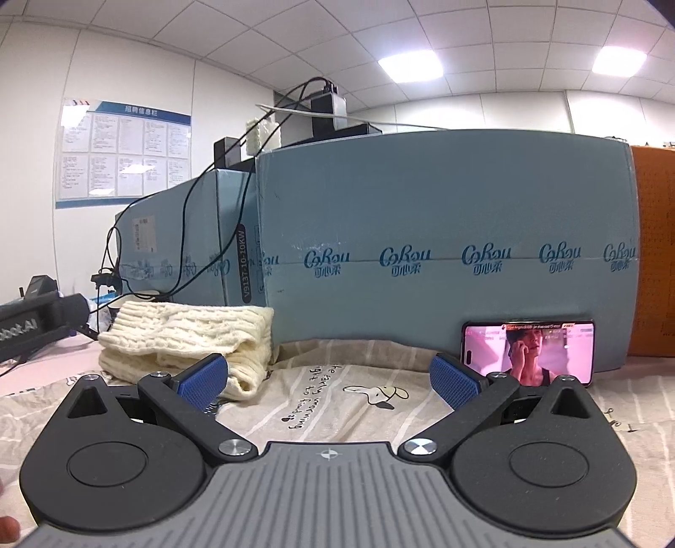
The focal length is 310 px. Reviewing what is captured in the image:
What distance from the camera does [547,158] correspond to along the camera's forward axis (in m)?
0.25

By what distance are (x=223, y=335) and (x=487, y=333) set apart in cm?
27.9

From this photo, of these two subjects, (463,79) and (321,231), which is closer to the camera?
(321,231)

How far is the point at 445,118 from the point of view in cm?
347.9

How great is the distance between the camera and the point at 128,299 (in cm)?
53.3

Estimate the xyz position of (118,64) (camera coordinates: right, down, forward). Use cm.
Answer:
(-159.2, -165.7, 159.6)

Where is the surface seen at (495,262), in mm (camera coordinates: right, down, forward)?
(173, -19, 290)

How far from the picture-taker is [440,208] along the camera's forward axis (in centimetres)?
30.1

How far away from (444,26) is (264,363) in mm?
2986

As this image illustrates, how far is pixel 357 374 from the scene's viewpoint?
0.32 m

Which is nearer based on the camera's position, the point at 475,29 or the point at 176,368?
the point at 176,368

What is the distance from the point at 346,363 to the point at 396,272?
112mm

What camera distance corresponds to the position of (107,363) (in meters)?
0.33

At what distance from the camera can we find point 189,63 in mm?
2180

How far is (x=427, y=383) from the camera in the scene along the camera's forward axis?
0.31 m

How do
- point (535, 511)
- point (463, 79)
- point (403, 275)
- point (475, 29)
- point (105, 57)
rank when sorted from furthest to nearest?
point (463, 79) → point (475, 29) → point (105, 57) → point (403, 275) → point (535, 511)

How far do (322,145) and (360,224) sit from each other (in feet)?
0.33

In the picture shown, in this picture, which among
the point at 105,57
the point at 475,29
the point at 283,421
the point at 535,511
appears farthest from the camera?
the point at 475,29

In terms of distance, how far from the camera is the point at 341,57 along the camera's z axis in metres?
2.59

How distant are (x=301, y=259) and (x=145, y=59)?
270.4 cm

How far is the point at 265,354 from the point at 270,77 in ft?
11.39

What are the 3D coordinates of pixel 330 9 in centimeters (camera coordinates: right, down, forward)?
(3.4, -209.9, 178.2)

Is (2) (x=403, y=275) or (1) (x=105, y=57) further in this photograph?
(1) (x=105, y=57)
